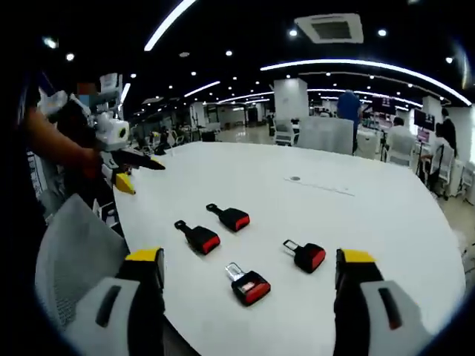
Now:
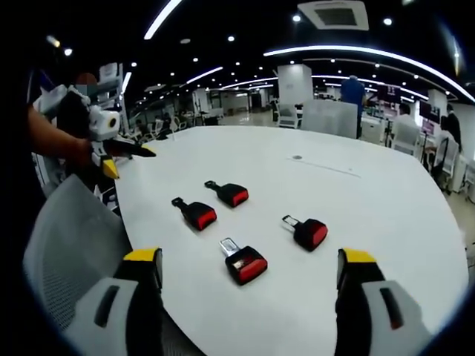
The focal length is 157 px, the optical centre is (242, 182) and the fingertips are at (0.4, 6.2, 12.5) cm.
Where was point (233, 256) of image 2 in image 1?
[238, 281]
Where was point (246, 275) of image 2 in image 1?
[251, 298]
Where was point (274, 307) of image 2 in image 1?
[279, 326]
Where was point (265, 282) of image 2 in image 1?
[269, 304]
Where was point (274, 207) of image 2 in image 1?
[275, 230]
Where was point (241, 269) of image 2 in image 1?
[246, 292]
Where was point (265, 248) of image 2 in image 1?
[267, 271]
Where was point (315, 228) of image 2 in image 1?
[314, 252]
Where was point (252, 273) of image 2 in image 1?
[257, 295]
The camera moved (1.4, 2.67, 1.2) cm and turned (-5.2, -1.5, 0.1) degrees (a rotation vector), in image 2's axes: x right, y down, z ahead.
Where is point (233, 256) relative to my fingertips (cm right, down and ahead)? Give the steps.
Same point in image 1: (238, 281)
Lens distortion: too large to triangulate
Depth: about 20.7 cm
Right of the camera: about -1.4 cm
Down from the camera: about 10.8 cm
Offset = (right, down, depth) - fingertips = (-1.4, 10.8, 20.7) - (0.4, 6.2, 12.5) = (-1.8, 4.6, 8.2) cm
Between the fingers? no
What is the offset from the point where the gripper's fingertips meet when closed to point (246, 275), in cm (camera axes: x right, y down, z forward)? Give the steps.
Same point in image 1: (251, 298)
Lens distortion: too large to triangulate
Depth: about 18.4 cm
Right of the camera: about 0.5 cm
Down from the camera: about 12.6 cm
Offset = (right, down, depth) - fingertips = (0.5, 12.6, 18.4) - (0.4, 6.2, 12.5) = (0.1, 6.4, 5.9) cm
Between the fingers? no
